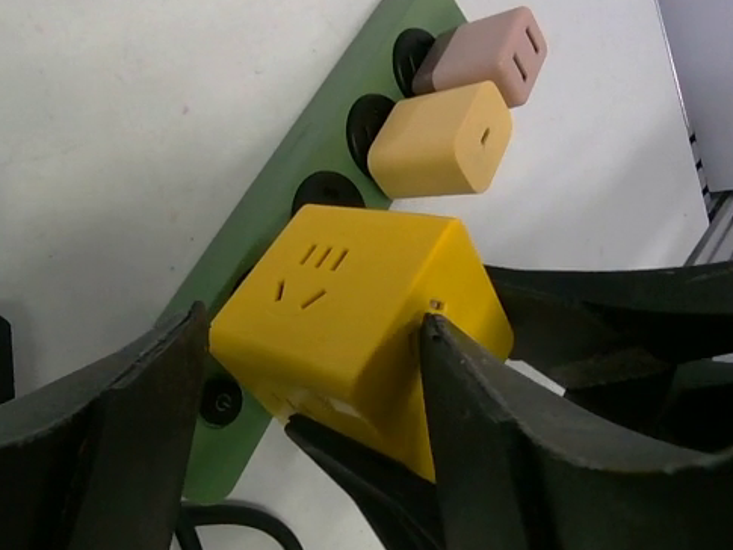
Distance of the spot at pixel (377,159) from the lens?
~0.231 meters

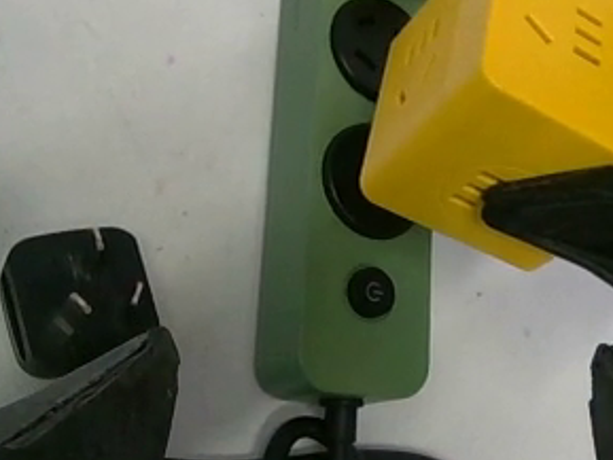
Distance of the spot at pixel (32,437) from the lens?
~0.100 meters

